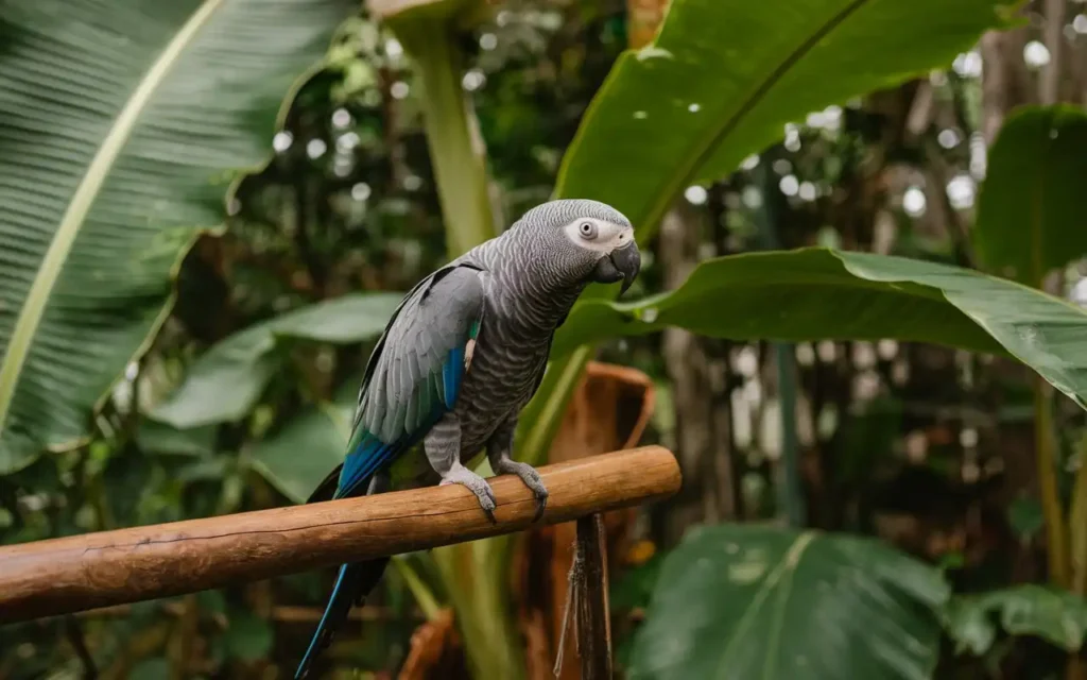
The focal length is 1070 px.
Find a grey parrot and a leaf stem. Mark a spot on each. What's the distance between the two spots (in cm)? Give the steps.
Grey parrot: at (467, 369), depth ≈ 73.4 cm
Leaf stem: at (450, 134), depth ≈ 105.1 cm
Offset across the image ≈ 22.5 cm
Depth offset = 105.1 − 73.4 = 31.7 cm
Total distance = √(offset across the image² + depth offset²) = √(22.5² + 31.7²) = 38.9 cm
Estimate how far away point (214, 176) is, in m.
0.93
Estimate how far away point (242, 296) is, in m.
1.43
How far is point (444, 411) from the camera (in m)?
0.74
